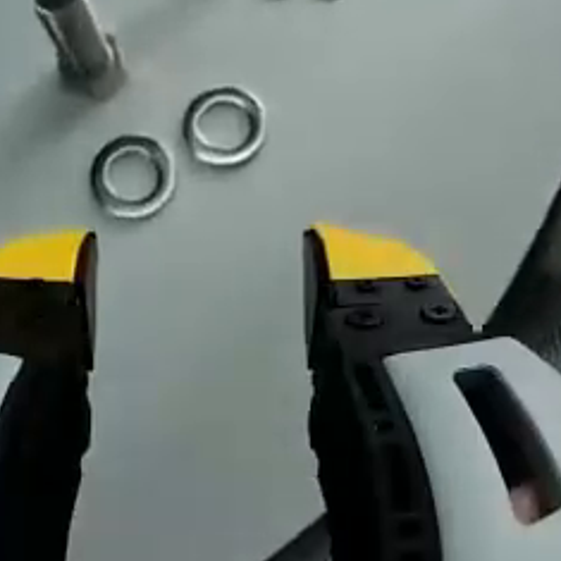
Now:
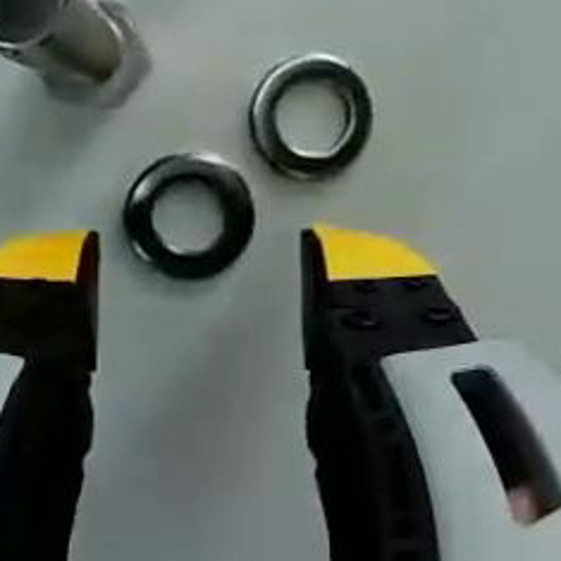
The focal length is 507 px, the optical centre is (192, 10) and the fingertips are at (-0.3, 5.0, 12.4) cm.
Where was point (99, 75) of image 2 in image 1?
[90, 73]
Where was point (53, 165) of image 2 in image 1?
[42, 144]
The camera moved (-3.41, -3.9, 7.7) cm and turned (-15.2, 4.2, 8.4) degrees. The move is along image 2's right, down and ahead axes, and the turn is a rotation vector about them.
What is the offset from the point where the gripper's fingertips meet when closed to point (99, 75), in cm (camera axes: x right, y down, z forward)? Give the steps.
In image 1: (90, 73)
Lens distortion: small
With the camera's turn undone = (90, 73) rotated by (15.2, -4.2, -8.4) degrees = (51, -45)
Parallax in y = -45 - 75 = -120 px
Pixels from centre = -45 - 10 = -55 px
Depth = (focal length * move down - pixels from centre * move ahead) / parallax = (507 * (-3.9) - (-55) * 7.7) / (-120) = (-1977.3 - (-423.5)) / (-120) = -1553.8 / (-120) = 12.9 cm
Right of the camera = (x - centre x) * depth / focal length = (99 - 192) * 12.9 / 507 = -2.4 cm
Down from the camera = (y - centre y) * depth / focal length = (75 - 10) * 12.9 / 507 = 1.7 cm
From the fingertips = (right, down, depth) - fingertips = (-2.4, 1.7, 12.9) - (-0.3, 5.0, 12.4) = (-2.1, -3.3, 0.5) cm
Would closing now pinch that exact spot? no
